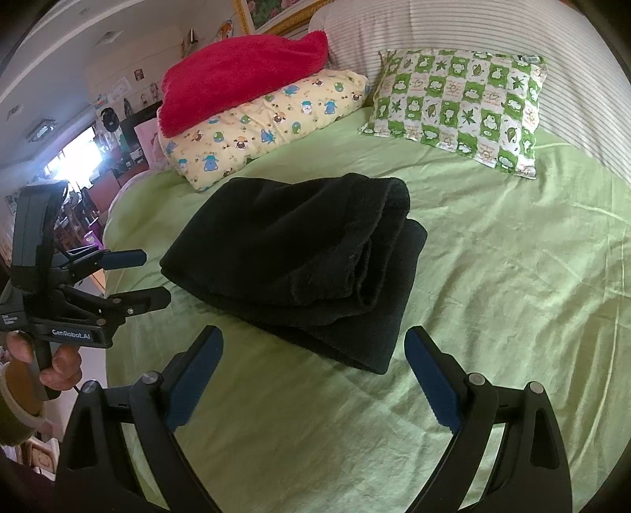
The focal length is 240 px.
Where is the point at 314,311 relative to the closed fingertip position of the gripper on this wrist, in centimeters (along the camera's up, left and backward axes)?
(0.4, 0.1, -2.3)

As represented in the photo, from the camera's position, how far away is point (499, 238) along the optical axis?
196 mm

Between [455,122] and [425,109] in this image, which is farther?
[425,109]

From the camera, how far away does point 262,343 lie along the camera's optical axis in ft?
0.614

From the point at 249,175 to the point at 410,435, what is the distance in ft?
1.469

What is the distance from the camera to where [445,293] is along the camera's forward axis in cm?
17.8

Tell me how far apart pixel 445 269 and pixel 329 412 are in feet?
0.496

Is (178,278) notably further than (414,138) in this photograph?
No

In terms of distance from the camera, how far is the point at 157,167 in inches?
21.07

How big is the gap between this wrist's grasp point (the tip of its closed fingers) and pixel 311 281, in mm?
28

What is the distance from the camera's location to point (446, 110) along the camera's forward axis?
11.39 inches

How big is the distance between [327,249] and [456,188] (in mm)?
224

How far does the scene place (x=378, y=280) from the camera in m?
0.139

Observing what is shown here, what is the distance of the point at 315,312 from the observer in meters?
0.151

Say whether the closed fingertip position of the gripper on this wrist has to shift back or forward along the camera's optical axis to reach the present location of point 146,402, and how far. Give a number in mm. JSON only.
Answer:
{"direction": "back", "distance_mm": 76}

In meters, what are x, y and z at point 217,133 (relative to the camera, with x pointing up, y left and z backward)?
(0.255, 0.196, -0.415)

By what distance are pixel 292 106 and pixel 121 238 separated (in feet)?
1.492

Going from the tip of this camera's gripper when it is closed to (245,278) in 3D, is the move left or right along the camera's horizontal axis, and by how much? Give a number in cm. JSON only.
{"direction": "left", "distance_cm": 5.4}

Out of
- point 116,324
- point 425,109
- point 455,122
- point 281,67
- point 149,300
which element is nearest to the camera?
point 116,324

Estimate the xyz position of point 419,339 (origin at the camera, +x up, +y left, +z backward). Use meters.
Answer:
(-0.035, -0.046, -0.096)

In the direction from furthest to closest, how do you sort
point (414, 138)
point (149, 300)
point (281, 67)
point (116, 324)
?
point (281, 67)
point (414, 138)
point (149, 300)
point (116, 324)

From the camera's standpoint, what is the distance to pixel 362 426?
127mm

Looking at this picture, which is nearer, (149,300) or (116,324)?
(116,324)

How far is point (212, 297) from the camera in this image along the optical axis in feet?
0.682

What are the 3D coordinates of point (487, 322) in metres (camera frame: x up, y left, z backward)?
(-0.048, -0.134, -0.148)

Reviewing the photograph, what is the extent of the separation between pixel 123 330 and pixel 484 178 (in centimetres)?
51.9
